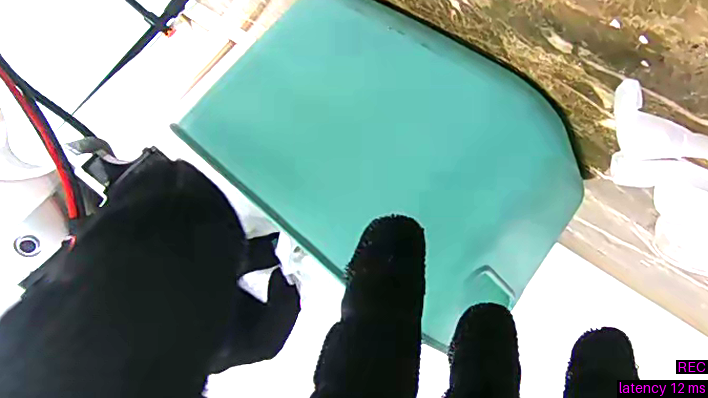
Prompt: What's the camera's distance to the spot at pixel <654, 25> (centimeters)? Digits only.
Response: 19.7

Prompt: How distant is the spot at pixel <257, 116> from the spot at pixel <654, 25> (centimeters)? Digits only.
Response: 23.5

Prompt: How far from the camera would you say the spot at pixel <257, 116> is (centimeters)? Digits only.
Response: 36.5

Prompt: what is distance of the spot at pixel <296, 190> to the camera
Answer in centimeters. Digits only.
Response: 32.3

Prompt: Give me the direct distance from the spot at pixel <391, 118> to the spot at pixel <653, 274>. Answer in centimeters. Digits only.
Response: 29.6

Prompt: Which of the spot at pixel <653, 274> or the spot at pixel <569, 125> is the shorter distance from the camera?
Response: spot at pixel <569, 125>

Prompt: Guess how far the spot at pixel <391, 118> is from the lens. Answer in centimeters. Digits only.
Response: 32.2

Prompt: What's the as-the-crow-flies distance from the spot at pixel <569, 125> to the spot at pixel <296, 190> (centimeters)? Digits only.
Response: 16.0

